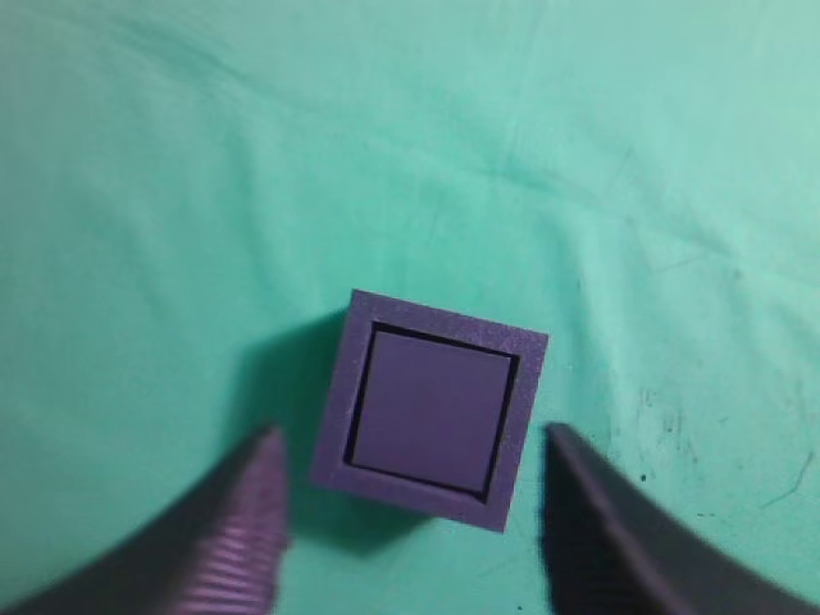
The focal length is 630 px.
the cube block_width (centimeters): 8
depth at the cube block (centimeters): 25
